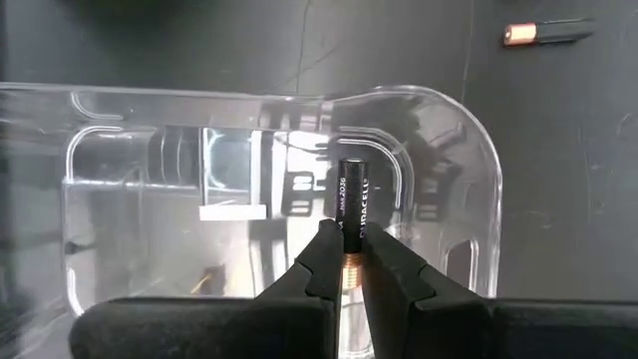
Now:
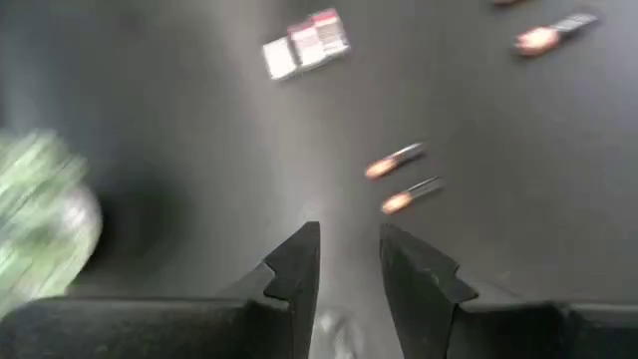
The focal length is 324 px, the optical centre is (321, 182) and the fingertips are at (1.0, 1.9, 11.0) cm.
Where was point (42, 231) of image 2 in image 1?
out of view
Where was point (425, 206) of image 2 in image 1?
[554, 51]
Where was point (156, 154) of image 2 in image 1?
out of view
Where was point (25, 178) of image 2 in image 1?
out of view
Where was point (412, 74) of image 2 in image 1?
out of view
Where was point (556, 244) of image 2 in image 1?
out of view
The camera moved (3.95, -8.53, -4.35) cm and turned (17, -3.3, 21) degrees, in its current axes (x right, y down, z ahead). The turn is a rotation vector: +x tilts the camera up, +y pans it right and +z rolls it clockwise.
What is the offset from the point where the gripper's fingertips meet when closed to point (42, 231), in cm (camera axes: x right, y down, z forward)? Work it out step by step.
Same point in image 1: out of view, so can't triangulate
Estimated depth ~ 20.5 cm
Right of the camera ~ -18.0 cm
Down from the camera ~ 3.2 cm
From the fingertips = (right, down, depth) - fingertips = (-18.0, 3.2, 20.5) - (1.0, 1.9, 11.0) = (-19.0, 1.3, 9.5) cm
Between the fingers? no
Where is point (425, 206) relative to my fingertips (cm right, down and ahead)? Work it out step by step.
Same point in image 1: (554, 51)
Lens distortion: small
Corrected for the turn = (554, 51) rotated by (-17, 3.3, -21) degrees = (514, 78)
Parallax in y = 78 - 206 = -128 px
Pixels from centre = 78 - 182 = -104 px
Depth = (focal length * move down - pixels from centre * move ahead) / parallax = (324 * (-8.53) - (-104) * (-4.35)) / (-128) = (-2763.72 - 452.4) / (-128) = -3216.12 / (-128) = 25.1 cm
Right of the camera = (x - centre x) * depth / focal length = (425 - 321) * 25.1 / 324 = 8.1 cm
Down from the camera = (y - centre y) * depth / focal length = (206 - 182) * 25.1 / 324 = 1.9 cm
From the fingertips = (right, down, depth) - fingertips = (8.1, 1.9, 25.1) - (1.0, 1.9, 11.0) = (7.1, 0.0, 14.1) cm
Between the fingers? no
